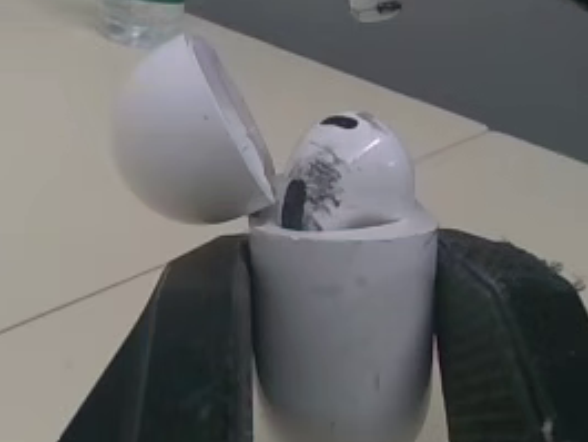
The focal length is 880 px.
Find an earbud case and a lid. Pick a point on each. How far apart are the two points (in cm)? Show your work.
Earbud case: pixel (336, 347), depth ~ 8.7 cm
Lid: pixel (183, 127), depth ~ 8.8 cm
Gap in the image plane ~ 2.7 cm
Depth gap = 8.8 - 8.7 = 0.1 cm
Distance = sqrt(gap in the image plane**2 + depth gap**2) = sqrt(2.7**2 + 0.1**2) = 2.7 cm
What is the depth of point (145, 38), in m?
0.656
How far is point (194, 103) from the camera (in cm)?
8.7
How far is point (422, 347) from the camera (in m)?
0.091
